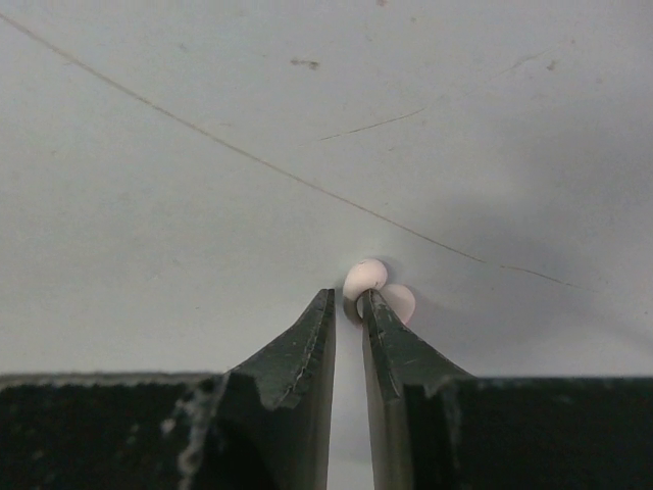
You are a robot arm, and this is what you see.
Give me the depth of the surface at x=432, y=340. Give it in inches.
7.1
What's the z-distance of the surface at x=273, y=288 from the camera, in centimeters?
14.8
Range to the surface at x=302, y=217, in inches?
5.5
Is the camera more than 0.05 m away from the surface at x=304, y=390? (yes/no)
yes
